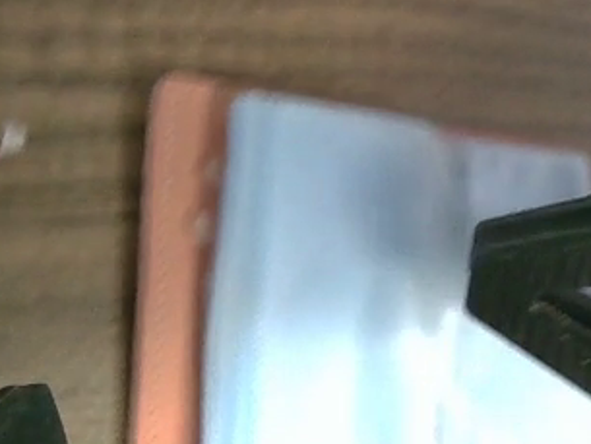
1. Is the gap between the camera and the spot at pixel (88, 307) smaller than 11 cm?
No.
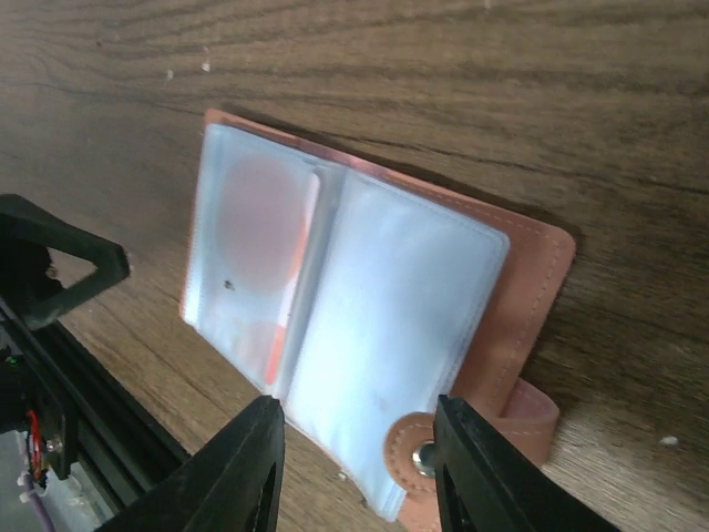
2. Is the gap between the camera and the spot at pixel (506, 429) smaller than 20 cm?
Yes.
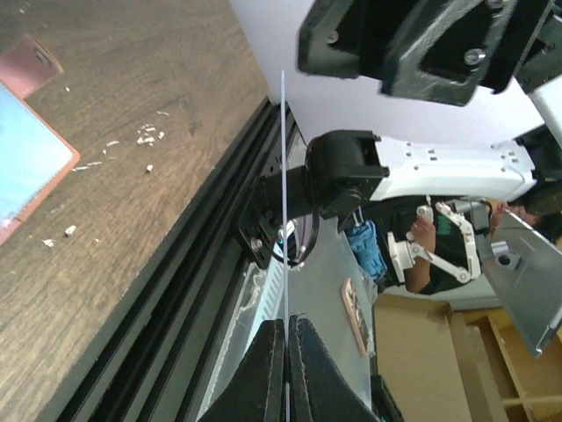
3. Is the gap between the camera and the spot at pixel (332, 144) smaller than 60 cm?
Yes.
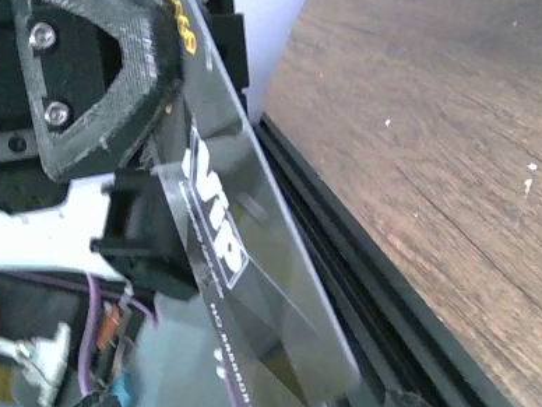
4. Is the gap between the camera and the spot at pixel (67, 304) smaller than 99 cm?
No.
